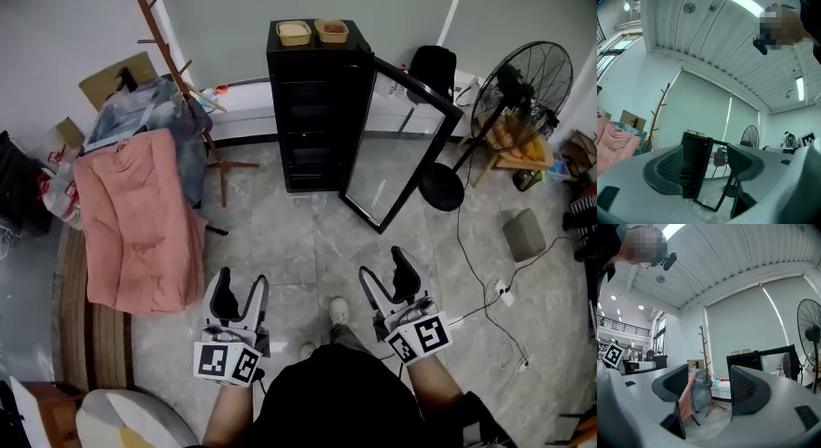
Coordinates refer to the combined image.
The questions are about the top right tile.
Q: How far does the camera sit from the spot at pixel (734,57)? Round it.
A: The range from the camera to the spot at pixel (734,57) is 1.3 meters.
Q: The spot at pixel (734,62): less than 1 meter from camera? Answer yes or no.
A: No
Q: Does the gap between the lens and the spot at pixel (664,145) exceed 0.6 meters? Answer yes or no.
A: Yes
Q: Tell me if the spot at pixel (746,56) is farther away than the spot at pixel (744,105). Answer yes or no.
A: No
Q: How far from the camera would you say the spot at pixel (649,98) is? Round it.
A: The distance from the camera to the spot at pixel (649,98) is 1.0 meters.
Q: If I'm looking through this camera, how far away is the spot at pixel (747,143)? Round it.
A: The estimated depth of the spot at pixel (747,143) from the camera is 1.1 meters.
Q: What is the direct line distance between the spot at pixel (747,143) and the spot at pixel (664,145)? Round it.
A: The distance separating the spot at pixel (747,143) and the spot at pixel (664,145) is roughly 1.7 meters.
